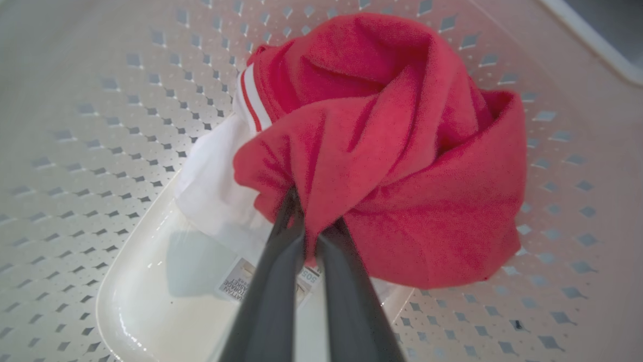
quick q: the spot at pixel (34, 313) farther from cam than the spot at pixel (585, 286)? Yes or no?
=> yes
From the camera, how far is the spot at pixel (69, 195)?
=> around 4.8in
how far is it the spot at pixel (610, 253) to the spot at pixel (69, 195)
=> around 9.4in
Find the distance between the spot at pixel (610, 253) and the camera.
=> around 4.1in
